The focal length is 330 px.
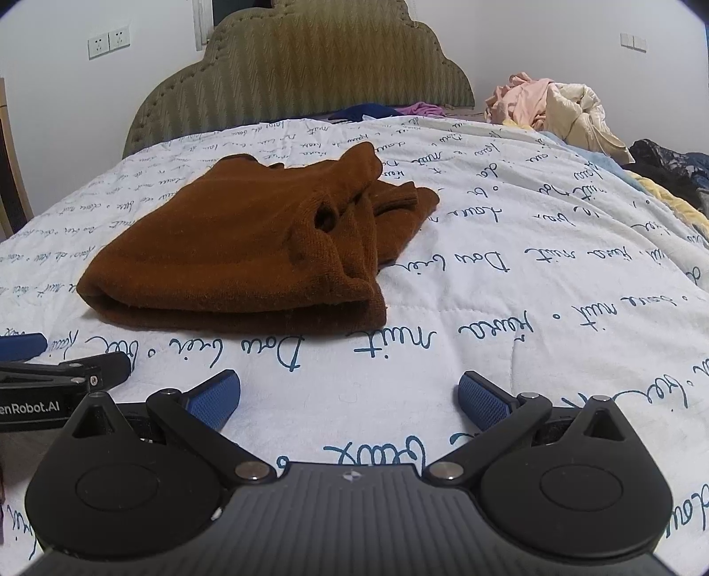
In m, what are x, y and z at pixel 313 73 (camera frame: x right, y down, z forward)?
(-0.171, -1.001, 1.231)

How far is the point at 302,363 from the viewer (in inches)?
6.09

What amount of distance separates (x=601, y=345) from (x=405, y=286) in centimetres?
12.2

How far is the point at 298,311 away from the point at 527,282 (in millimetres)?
142

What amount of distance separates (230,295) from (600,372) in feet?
0.621

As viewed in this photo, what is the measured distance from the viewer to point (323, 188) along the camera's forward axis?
207 mm

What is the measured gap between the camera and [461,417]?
12.5cm

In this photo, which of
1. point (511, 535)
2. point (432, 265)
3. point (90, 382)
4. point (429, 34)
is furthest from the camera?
point (429, 34)

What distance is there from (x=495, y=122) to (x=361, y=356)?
0.959m

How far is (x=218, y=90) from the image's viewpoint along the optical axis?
104.0 centimetres

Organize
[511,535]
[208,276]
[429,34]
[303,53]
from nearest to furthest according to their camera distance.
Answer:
1. [511,535]
2. [208,276]
3. [303,53]
4. [429,34]

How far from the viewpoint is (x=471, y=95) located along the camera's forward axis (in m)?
1.901

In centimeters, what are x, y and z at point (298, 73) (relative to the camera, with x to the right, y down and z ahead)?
(-23.0, -97.7, 119.1)

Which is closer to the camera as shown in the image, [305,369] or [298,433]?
[298,433]

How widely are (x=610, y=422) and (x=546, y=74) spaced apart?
89.30 inches

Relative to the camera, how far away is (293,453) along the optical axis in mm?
118

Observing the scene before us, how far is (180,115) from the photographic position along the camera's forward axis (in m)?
0.999

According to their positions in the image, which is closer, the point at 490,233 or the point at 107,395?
the point at 107,395

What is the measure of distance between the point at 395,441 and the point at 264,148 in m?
0.567

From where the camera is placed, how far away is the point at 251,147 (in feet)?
1.836

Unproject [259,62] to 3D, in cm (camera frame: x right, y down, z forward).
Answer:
(-37.8, -96.2, 106.5)

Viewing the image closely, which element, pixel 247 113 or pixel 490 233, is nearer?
pixel 490 233

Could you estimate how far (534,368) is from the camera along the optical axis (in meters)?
0.137
